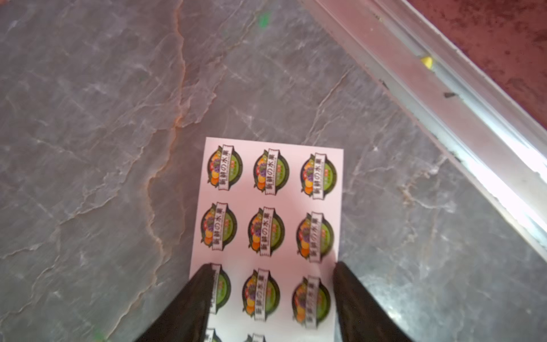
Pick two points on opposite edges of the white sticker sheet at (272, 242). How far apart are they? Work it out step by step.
Real size ≈ 7.7 cm
Edges: (193, 238), (338, 246)
Apparent size = √((338 - 193)² + (246 - 238)²) = 145 px
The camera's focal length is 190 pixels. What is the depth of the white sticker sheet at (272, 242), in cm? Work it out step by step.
Depth = focal length × real size / apparent size = 190 × 7.7 / 145 = 10.1 cm
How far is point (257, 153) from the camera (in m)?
0.107
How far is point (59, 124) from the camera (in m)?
0.113
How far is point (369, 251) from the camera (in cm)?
9.9
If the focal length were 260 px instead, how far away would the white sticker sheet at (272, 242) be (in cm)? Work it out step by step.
Depth = focal length × real size / apparent size = 260 × 7.7 / 145 = 13.8 cm
